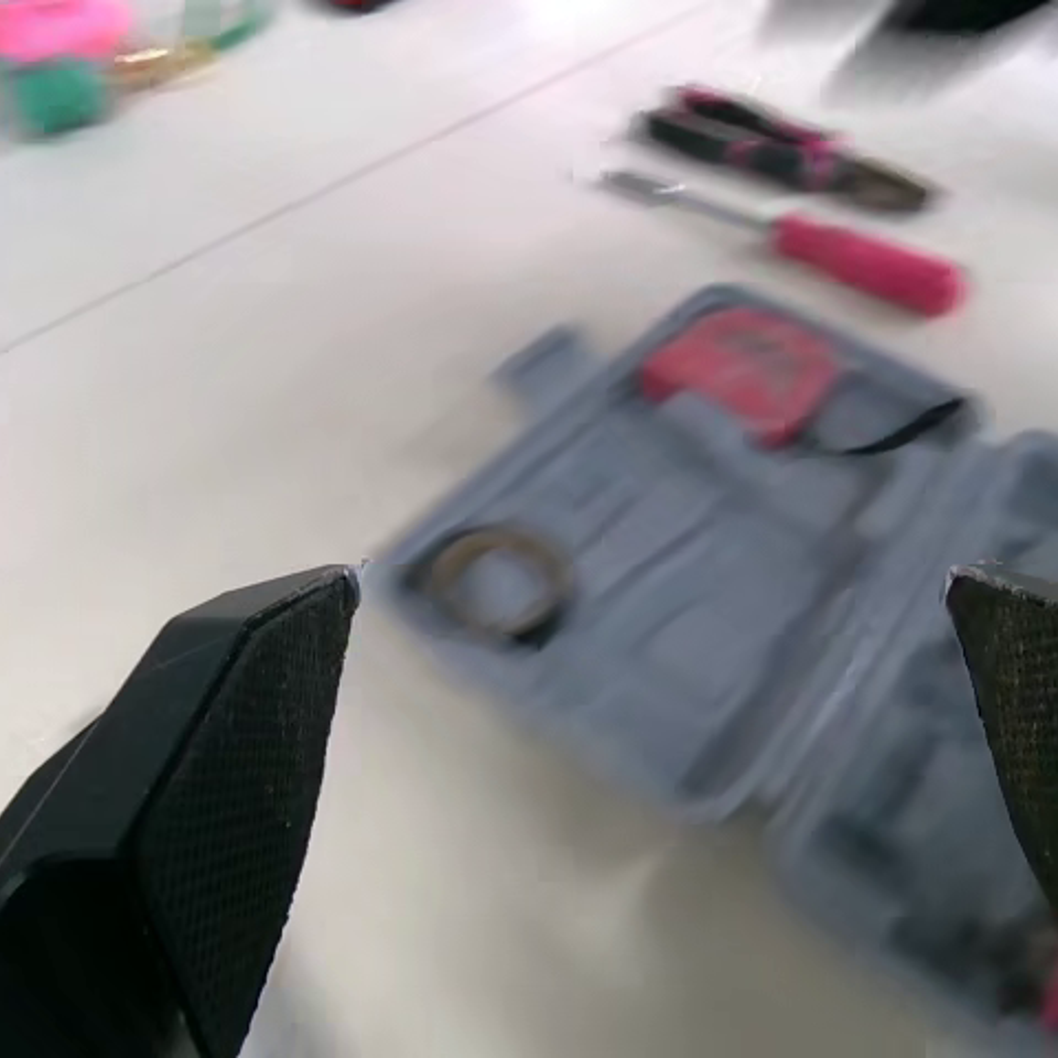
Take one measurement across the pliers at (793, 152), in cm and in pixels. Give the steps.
Actual span ~ 15.4 cm
Endpoints: (656, 109), (934, 197)
Apparent span = sqrt((934 - 656)**2 + (197 - 109)**2) = 292 px
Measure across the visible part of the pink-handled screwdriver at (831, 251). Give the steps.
Actual span ~ 18.0 cm
Endpoints: (604, 171), (961, 297)
Apparent span = sqrt((961 - 604)**2 + (297 - 171)**2) = 379 px
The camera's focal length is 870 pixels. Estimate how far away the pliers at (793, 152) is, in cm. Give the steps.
Distance from the camera = focal length * actual span / apparent span = 870 * 15.4 / 292 = 45.9 cm
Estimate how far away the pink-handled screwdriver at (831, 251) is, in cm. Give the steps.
Distance from the camera = focal length * actual span / apparent span = 870 * 18.0 / 379 = 41.3 cm
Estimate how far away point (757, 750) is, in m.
0.223
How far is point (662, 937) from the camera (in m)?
0.207
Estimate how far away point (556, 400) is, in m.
0.294
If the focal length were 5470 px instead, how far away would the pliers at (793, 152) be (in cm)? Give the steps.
Distance from the camera = focal length * actual span / apparent span = 5470 * 15.4 / 292 = 288.5 cm
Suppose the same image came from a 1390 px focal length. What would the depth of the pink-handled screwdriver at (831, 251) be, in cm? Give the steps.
Distance from the camera = focal length * actual span / apparent span = 1390 * 18.0 / 379 = 66.0 cm
